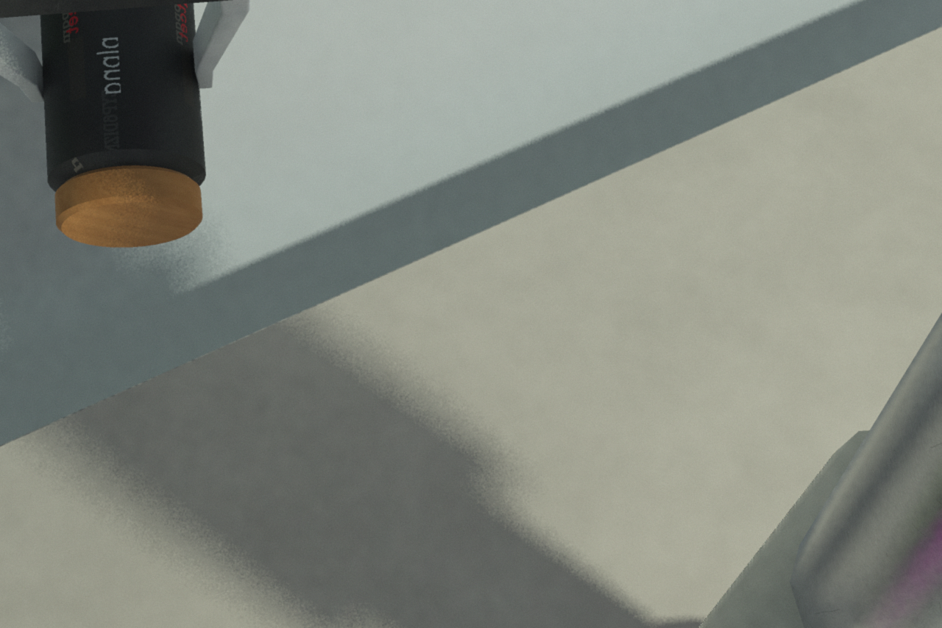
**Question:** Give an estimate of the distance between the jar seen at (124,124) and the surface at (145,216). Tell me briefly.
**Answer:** As the crow flies, the jar seen at (124,124) to the surface at (145,216) is 1.5 inches.

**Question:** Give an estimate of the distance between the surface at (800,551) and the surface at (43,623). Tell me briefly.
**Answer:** As the crow flies, the surface at (800,551) to the surface at (43,623) is 15.7 inches.

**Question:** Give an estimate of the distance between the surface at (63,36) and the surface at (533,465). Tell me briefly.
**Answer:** As the crow flies, the surface at (63,36) to the surface at (533,465) is 12.9 inches.

